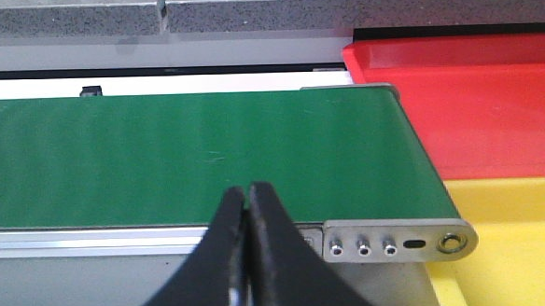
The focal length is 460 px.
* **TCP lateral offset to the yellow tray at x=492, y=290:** 15.0 centimeters to the right.
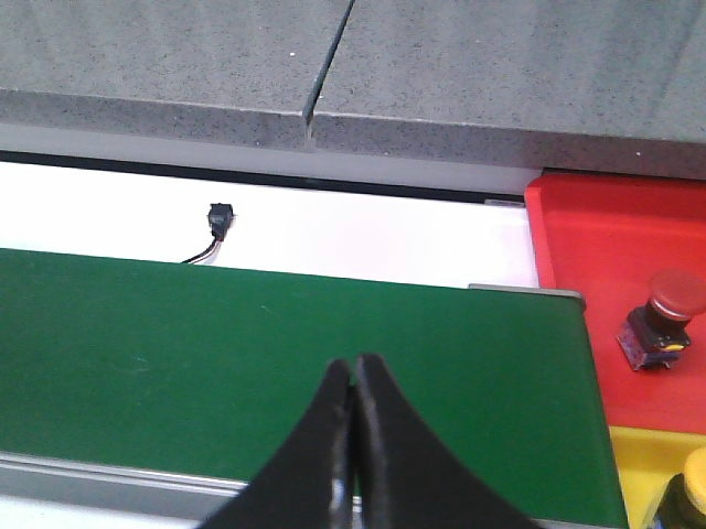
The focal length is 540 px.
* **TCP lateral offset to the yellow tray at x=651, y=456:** 19.0 centimeters to the right.
